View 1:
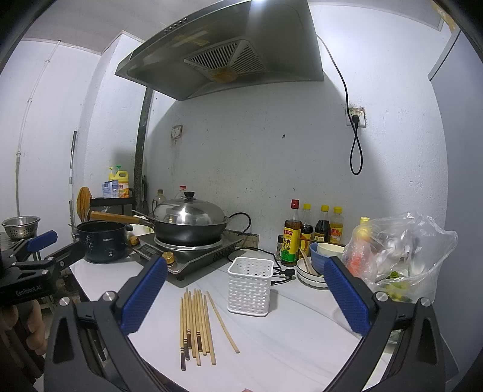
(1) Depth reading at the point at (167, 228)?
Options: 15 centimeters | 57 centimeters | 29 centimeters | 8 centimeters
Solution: 57 centimeters
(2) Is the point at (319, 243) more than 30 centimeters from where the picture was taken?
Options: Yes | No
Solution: Yes
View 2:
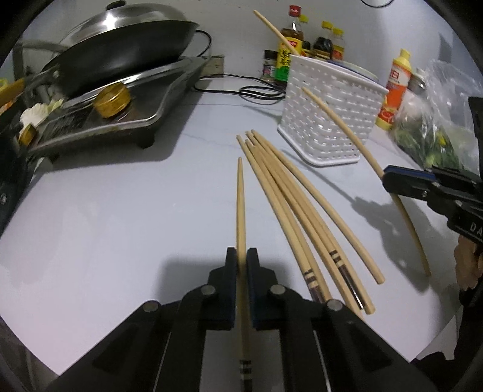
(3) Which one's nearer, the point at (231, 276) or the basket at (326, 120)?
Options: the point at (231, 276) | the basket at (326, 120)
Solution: the point at (231, 276)
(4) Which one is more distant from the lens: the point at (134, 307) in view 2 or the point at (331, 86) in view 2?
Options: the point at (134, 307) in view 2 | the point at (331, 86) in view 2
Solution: the point at (331, 86) in view 2
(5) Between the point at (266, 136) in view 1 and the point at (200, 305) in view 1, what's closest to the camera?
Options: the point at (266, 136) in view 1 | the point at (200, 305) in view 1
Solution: the point at (200, 305) in view 1
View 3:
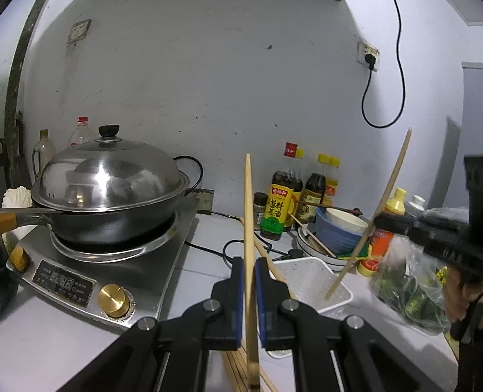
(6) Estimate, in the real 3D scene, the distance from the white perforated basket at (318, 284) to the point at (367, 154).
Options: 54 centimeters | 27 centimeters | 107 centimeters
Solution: 54 centimeters
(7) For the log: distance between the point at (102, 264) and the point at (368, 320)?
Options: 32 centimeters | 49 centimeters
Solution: 49 centimeters
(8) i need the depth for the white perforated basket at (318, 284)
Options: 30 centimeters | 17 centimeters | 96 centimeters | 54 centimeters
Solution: 30 centimeters
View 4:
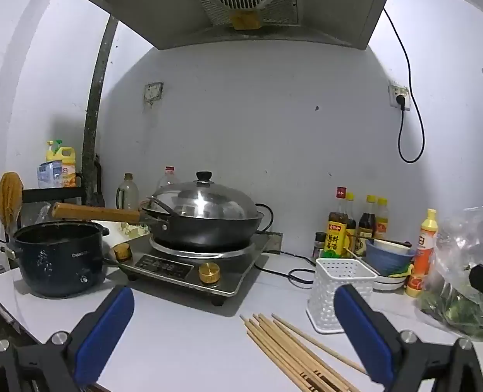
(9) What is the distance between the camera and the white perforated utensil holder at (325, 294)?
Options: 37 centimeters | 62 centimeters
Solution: 37 centimeters
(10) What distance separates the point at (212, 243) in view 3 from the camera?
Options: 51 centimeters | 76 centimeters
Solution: 51 centimeters
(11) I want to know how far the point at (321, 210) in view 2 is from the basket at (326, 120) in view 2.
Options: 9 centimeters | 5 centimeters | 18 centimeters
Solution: 9 centimeters
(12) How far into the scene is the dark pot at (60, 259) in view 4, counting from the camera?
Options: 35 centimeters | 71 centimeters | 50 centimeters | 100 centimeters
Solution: 35 centimeters
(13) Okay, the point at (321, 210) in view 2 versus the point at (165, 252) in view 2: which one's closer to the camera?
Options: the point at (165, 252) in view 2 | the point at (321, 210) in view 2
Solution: the point at (165, 252) in view 2
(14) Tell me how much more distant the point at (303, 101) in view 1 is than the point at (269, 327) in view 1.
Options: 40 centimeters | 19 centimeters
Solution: 40 centimeters
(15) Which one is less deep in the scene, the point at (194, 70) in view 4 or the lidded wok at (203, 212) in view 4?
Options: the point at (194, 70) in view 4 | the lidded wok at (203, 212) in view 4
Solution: the lidded wok at (203, 212) in view 4
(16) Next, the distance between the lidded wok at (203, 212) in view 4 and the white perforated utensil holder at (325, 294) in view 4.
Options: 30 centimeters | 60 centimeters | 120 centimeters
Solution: 30 centimeters
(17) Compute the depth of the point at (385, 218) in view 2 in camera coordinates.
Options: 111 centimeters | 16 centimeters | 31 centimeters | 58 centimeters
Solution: 16 centimeters
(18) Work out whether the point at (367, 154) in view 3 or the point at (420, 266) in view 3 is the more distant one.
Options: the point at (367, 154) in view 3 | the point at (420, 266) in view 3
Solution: the point at (367, 154) in view 3
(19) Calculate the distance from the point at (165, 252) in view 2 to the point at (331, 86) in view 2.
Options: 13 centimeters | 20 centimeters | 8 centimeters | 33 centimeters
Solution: 20 centimeters
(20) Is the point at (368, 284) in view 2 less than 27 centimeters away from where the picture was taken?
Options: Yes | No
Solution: Yes
